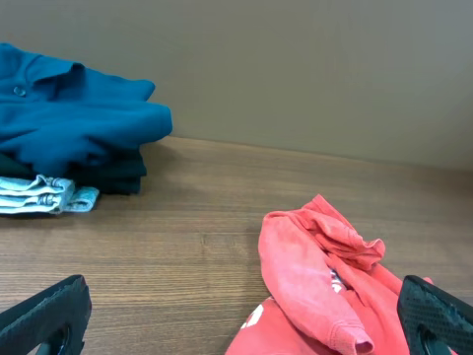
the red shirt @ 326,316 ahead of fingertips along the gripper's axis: 11.2 centimeters
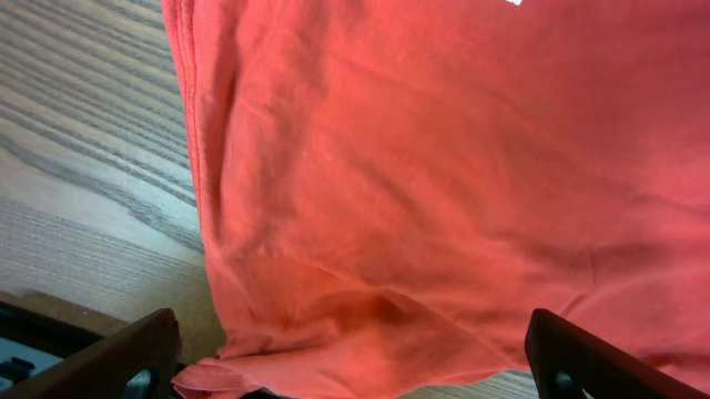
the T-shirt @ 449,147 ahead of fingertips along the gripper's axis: 10.9 centimeters
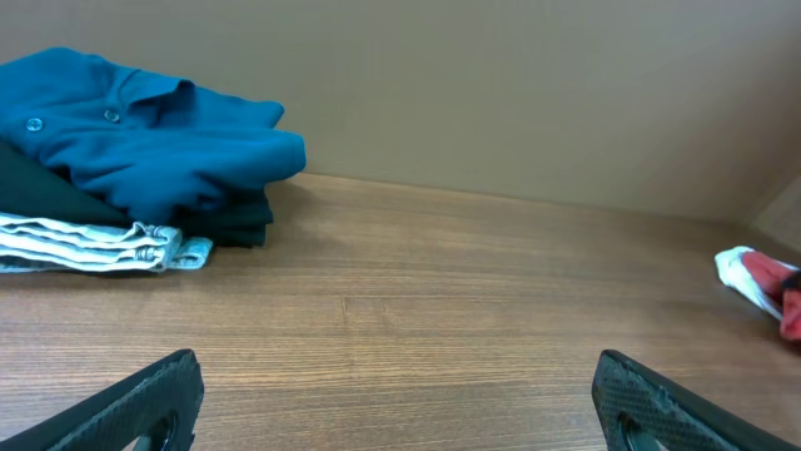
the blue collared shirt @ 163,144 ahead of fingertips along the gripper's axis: 28.0 centimeters
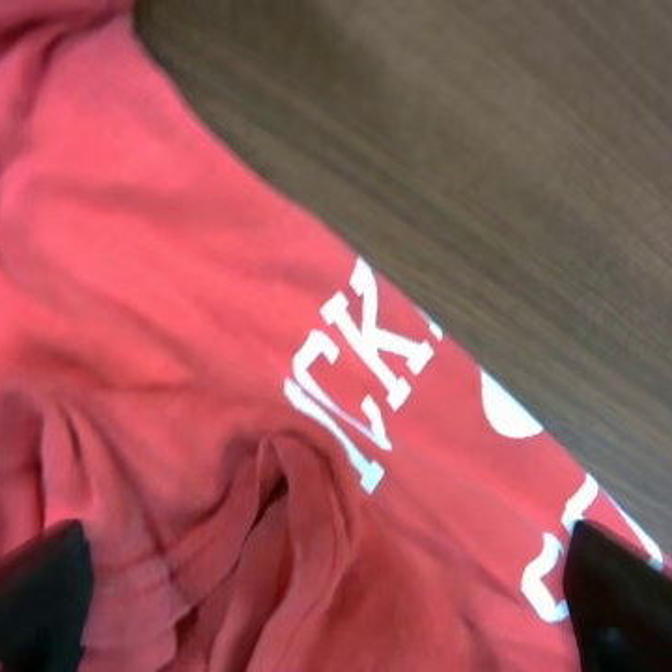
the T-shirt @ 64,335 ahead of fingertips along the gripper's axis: 7.2 centimeters
